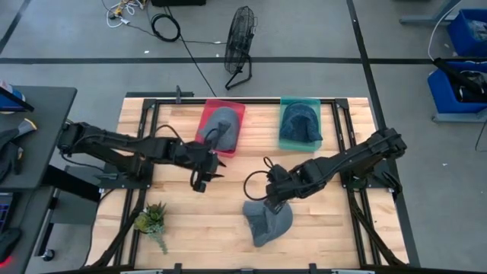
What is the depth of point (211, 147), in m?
0.82
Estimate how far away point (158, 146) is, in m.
0.71
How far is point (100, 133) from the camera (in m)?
0.67
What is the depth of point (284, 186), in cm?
63.8
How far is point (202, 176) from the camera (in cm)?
82.1
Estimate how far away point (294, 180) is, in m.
0.65
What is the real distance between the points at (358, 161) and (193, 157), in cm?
44.3
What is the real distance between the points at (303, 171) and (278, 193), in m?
0.09
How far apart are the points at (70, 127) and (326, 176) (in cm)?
72.2
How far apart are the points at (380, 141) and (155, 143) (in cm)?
61.8
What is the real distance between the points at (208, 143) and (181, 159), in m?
0.14
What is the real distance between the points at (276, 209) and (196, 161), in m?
0.29
